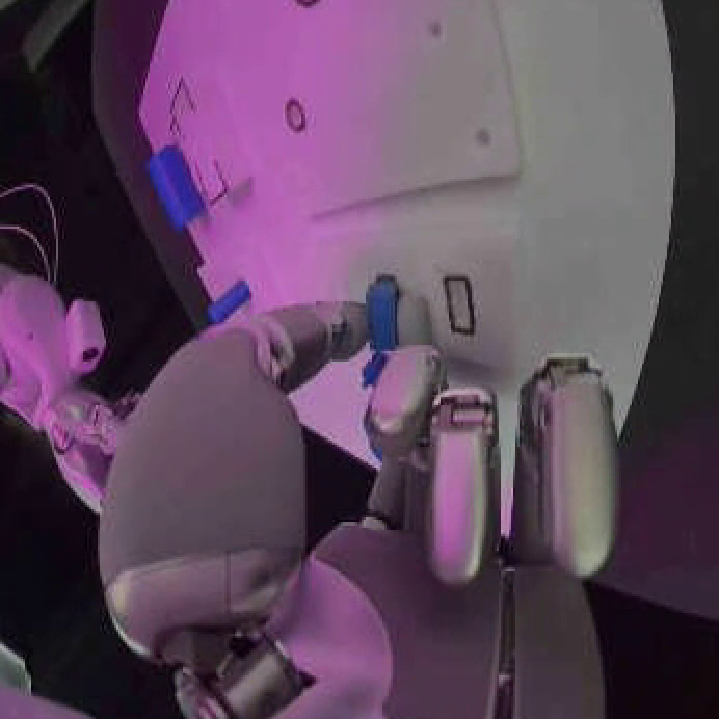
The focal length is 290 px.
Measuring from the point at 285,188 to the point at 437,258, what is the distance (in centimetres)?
9.3

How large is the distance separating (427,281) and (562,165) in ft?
0.23

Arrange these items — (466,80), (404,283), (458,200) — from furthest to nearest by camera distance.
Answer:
(404,283), (458,200), (466,80)

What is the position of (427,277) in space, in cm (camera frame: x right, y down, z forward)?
(3.1, -3.0, 12.4)

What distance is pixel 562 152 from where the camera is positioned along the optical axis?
66 mm

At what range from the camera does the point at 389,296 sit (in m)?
0.13

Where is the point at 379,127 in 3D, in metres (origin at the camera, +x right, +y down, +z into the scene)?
(0.008, -0.071, 0.094)

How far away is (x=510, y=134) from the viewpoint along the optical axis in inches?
2.76

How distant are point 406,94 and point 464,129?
0.02 metres

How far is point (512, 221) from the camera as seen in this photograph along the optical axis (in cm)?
8.9

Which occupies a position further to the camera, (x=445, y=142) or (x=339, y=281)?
(x=339, y=281)

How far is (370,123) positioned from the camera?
9.5 centimetres

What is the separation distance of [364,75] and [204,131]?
12.1cm

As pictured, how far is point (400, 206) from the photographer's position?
11.4cm

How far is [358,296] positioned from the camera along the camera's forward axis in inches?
6.24

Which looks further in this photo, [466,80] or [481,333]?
[481,333]

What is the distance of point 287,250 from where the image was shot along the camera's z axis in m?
0.18
